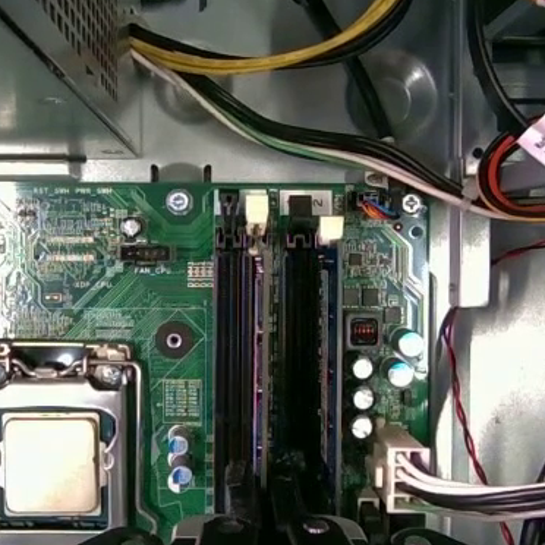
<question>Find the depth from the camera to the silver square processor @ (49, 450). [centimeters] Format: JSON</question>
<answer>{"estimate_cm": 17.9}</answer>
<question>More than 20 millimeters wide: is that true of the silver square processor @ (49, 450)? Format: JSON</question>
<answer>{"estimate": true}</answer>
